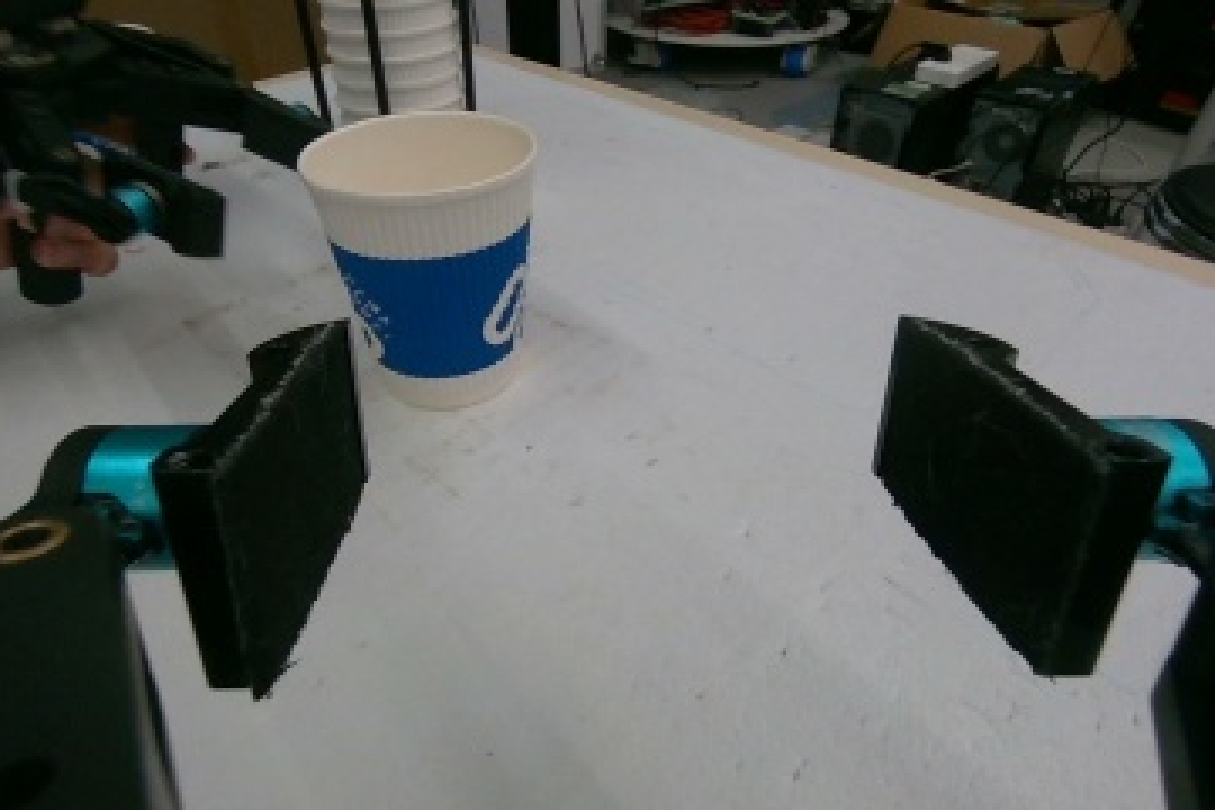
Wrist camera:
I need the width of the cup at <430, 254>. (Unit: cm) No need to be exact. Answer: 6 centimetres wide.
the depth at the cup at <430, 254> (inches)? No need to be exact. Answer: Estimated at 9 inches.
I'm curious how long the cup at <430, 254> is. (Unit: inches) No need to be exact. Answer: 4 inches end to end.
